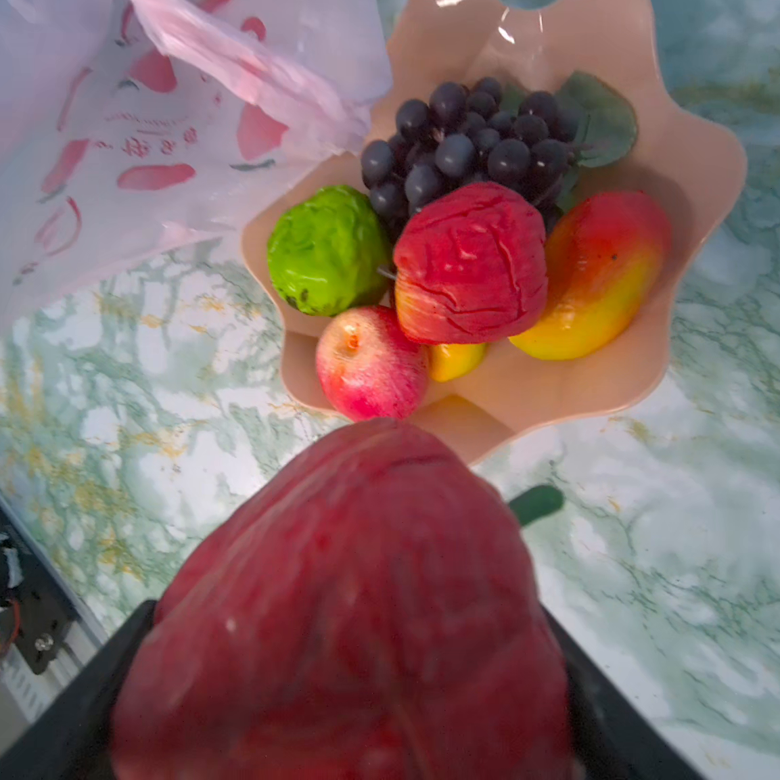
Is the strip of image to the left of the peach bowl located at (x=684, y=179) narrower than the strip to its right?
No.
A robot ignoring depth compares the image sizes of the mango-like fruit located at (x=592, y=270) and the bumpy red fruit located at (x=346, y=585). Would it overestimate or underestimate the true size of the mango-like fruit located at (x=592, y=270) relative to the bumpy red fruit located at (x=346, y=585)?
Underestimate.
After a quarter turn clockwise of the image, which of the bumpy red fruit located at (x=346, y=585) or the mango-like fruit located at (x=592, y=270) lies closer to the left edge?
The bumpy red fruit.
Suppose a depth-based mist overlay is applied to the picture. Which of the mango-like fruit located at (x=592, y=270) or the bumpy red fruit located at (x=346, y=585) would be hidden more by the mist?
The mango-like fruit.
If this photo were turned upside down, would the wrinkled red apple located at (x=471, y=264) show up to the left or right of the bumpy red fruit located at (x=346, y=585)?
Left.
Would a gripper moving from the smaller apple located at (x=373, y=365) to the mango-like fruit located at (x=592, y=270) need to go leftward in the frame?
No.
